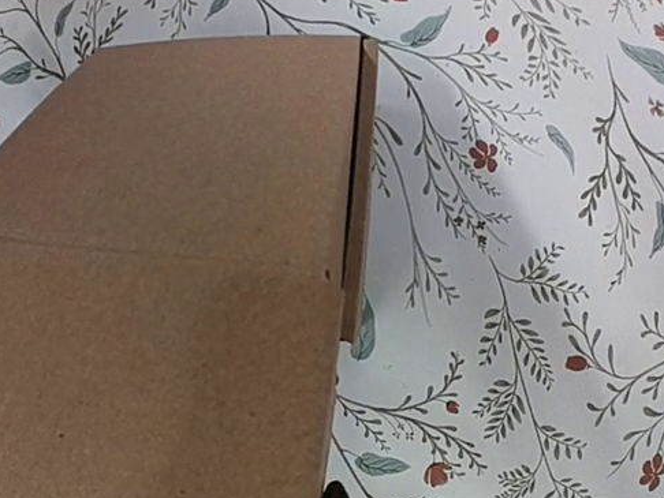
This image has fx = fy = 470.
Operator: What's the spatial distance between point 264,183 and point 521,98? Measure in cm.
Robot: The distance is about 15.6 cm.
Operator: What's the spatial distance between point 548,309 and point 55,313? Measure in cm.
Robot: The distance is about 18.7 cm.
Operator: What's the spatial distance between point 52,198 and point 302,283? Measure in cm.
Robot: The distance is about 6.3 cm.
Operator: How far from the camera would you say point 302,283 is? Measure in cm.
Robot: That's 7.8 cm.
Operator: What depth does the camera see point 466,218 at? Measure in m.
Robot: It's about 0.196 m away.
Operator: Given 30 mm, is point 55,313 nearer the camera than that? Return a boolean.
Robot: false
